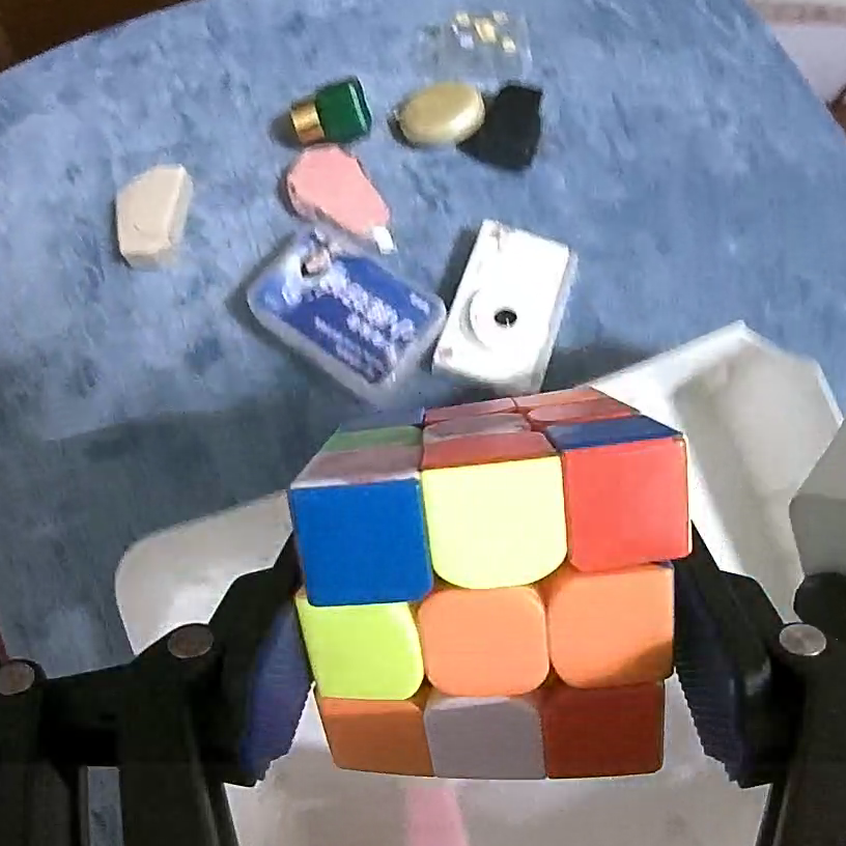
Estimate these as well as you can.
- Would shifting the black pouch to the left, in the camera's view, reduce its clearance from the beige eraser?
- yes
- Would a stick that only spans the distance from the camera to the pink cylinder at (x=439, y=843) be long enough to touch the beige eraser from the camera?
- no
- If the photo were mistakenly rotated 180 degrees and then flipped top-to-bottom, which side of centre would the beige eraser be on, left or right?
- right
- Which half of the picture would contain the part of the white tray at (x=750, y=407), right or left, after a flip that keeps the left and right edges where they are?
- right
